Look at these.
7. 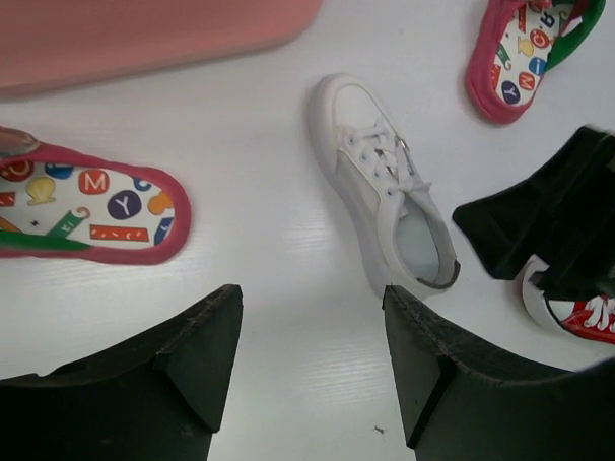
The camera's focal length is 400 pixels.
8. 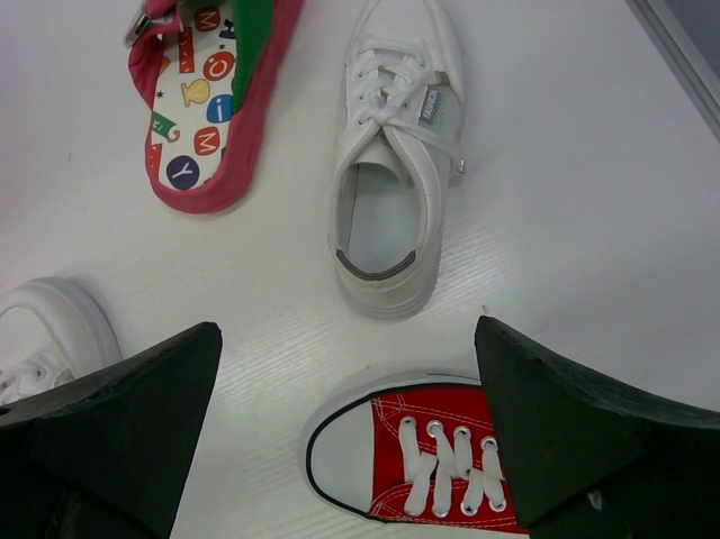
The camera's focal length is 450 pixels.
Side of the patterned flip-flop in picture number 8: left.
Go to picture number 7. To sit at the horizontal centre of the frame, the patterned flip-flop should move right.
